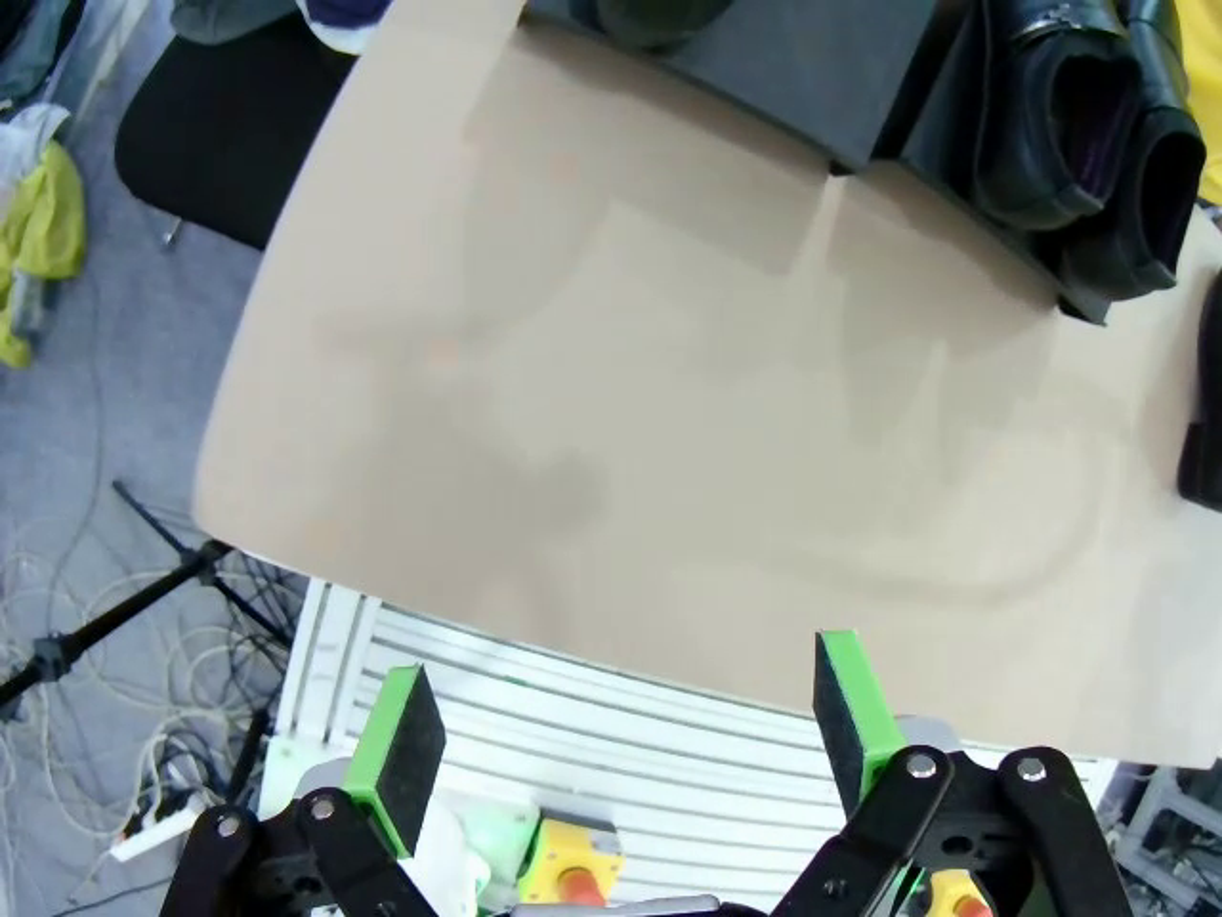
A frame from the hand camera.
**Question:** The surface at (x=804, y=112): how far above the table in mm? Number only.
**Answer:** 64

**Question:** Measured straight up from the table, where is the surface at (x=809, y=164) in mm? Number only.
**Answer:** 0

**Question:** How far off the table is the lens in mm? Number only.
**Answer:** 400

